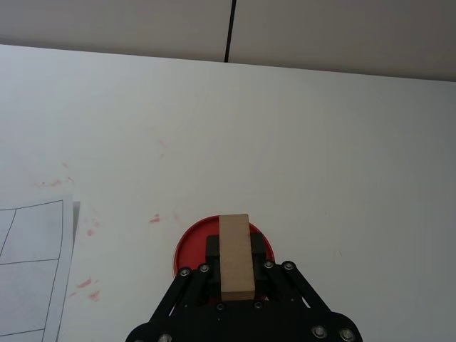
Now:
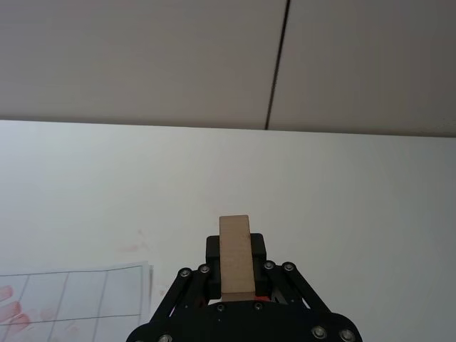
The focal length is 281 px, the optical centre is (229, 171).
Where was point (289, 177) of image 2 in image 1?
[251, 110]
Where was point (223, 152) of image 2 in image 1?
[174, 81]
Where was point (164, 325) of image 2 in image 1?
on the gripper
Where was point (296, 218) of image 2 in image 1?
[257, 151]
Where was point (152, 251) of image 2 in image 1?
[79, 185]
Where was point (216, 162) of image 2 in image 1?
[165, 91]
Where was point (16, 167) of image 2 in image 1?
out of view
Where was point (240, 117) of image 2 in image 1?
[195, 45]
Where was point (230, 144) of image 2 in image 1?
[183, 74]
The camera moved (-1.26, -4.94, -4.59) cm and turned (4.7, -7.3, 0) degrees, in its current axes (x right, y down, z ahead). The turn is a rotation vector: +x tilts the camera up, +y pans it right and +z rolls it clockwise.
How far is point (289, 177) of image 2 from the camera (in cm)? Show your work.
In image 1: (251, 110)
Lens distortion: small
Without the rotation = (251, 110) rotated by (-4.7, 7.3, 0) degrees = (287, 133)
Shift in y = 133 - 177 = -44 px
Pixels from centre = 133 - 171 = -38 px
Depth = (focal length * move down - pixels from centre * move ahead) / shift = (281 * (-4.94) - (-38) * (-4.59)) / (-44) = (-1388.14 - 174.42) / (-44) = -1562.56 / (-44) = 35.5 cm
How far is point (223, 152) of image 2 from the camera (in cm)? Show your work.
In image 1: (174, 81)
Lens distortion: small
Without the rotation = (174, 81) rotated by (-4.7, 7.3, 0) degrees = (211, 107)
Shift in y = 107 - 152 = -45 px
Pixels from centre = 107 - 171 = -64 px
Depth = (focal length * move down - pixels from centre * move ahead) / shift = (281 * (-4.94) - (-64) * (-4.59)) / (-45) = (-1388.14 - 293.76) / (-45) = -1681.9 / (-45) = 37.4 cm
